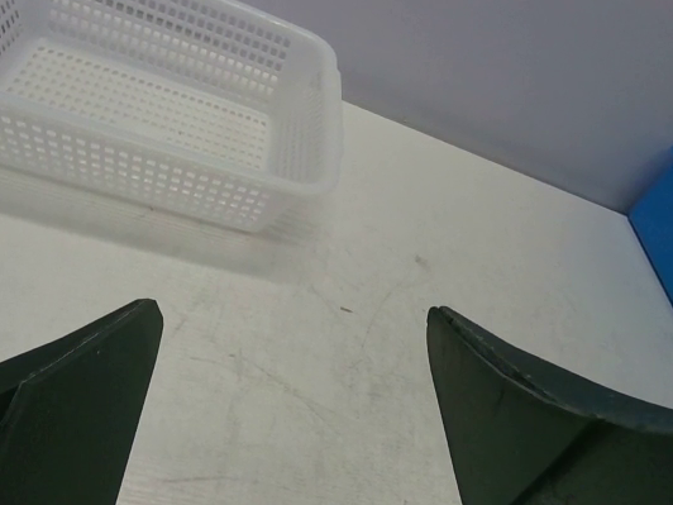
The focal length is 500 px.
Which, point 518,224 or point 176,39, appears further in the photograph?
point 518,224

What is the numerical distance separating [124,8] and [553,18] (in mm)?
526

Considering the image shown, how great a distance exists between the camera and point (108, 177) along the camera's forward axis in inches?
15.87

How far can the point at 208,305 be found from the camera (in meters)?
0.406

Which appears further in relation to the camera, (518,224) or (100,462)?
(518,224)

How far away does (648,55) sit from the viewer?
2.261 feet

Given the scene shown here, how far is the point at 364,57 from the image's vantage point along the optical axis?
70.3 centimetres

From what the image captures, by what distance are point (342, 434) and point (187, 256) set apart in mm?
197

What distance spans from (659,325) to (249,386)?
1.875 ft

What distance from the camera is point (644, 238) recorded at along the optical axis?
2.663ft

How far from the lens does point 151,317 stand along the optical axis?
0.141 m

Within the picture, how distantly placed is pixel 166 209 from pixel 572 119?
2.048ft

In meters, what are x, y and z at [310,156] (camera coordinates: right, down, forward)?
(-0.024, -0.088, 0.456)

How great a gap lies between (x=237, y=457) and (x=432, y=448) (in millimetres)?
165

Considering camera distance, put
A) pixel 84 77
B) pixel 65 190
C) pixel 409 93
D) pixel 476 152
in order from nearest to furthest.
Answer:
pixel 65 190 < pixel 84 77 < pixel 409 93 < pixel 476 152

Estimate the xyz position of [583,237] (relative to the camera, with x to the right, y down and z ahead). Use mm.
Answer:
(354, -22, 731)

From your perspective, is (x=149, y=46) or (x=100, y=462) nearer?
(x=100, y=462)

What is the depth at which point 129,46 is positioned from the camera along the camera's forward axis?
1.797 ft

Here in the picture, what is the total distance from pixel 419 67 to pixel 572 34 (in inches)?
7.86

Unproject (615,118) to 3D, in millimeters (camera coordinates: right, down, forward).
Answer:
(417, -201, 765)

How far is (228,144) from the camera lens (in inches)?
21.43

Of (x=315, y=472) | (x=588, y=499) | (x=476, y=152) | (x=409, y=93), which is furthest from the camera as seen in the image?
(x=476, y=152)

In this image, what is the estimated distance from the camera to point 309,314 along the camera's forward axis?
0.444 meters
